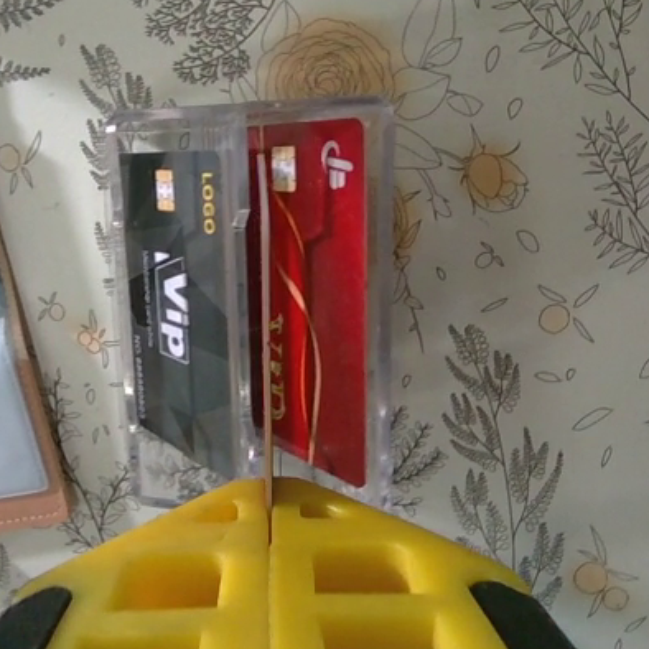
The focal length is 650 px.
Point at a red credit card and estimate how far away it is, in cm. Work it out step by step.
Location: (315, 158)
Edge pixels: (307, 122), (307, 462)
Size in pixels = 462 - 122 = 340 px
Physical size ≈ 8.4 cm
Depth = focal length * physical size / size in pixels = 650 * 8.4 / 340 = 16.1 cm
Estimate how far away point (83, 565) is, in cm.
6.7
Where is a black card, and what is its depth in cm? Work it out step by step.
Location: (173, 190)
Edge pixels: (171, 153), (188, 455)
Size in pixels = sqrt((188 - 171)^2 + (455 - 153)^2) = 302 px
Physical size ≈ 8.5 cm
Depth = focal length * physical size / size in pixels = 650 * 8.5 / 302 = 18.3 cm
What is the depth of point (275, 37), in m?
0.19
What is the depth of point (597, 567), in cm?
20.9
